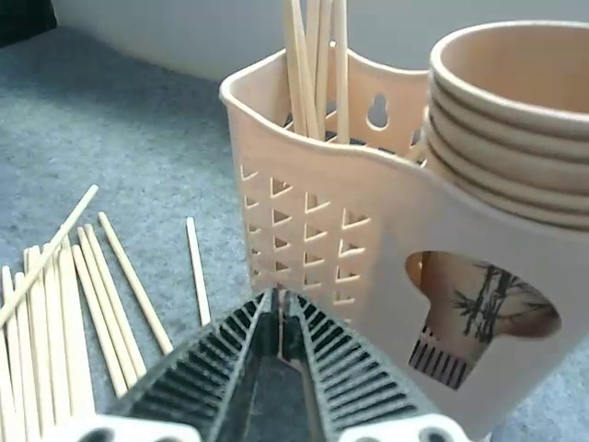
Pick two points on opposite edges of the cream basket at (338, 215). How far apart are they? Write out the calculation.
True span ≈ 15.5 cm
Edge pixels: (234, 74), (538, 380)
Span in pixels = √((538 − 234)² + (380 − 74)²) = 431 px
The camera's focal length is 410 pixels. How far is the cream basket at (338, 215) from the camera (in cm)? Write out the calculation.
Depth = focal length × true span ÷ span in pixels = 410 × 15.5 ÷ 431 = 14.7 cm
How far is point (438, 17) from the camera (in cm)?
36.6
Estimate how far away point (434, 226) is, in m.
0.12
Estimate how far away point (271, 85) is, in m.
0.17
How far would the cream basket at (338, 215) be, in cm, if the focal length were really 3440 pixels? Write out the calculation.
Depth = focal length × true span ÷ span in pixels = 3440 × 15.5 ÷ 431 = 123.7 cm
